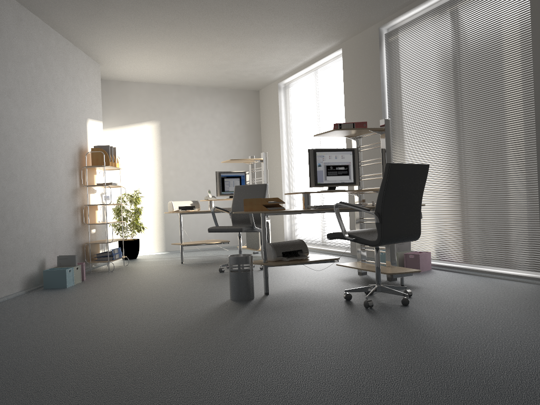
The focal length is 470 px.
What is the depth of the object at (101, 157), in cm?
630.1
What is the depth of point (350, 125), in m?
4.616
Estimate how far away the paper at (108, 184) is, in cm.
646.0
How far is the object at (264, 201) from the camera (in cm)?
426.5
